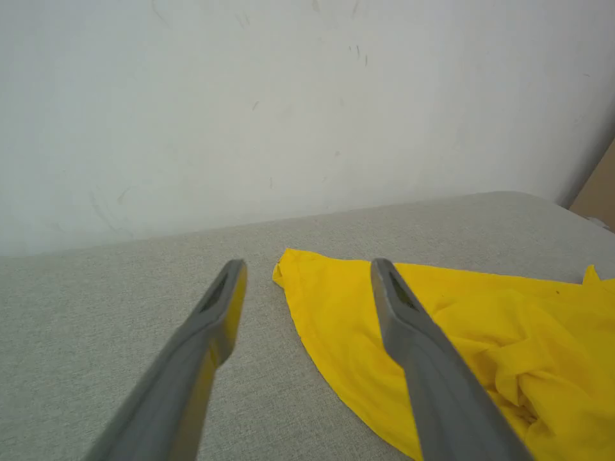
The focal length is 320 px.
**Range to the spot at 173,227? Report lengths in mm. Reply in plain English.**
The camera is 534 mm from the spot at 173,227.

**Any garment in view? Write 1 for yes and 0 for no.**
1

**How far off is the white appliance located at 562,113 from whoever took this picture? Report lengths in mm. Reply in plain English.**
I can't tell, because I don't see any white appliance.

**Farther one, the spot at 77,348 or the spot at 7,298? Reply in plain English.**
The spot at 7,298 lies farther out.

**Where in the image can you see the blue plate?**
No blue plate in view, so I can't say.

